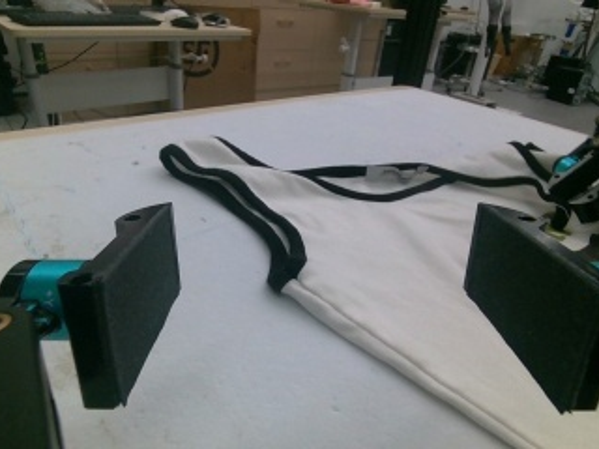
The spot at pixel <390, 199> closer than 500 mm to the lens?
Yes

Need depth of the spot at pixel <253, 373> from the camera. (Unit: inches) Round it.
Around 6 in.

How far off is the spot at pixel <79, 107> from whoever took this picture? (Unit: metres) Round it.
Its depth is about 1.63 m.

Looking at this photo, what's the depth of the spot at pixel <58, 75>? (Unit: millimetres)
That's 1506 mm.

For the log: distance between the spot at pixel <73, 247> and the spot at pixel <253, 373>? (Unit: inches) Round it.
Roughly 5 in in a straight line.

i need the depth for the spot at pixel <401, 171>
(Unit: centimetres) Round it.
Roughly 34 cm.

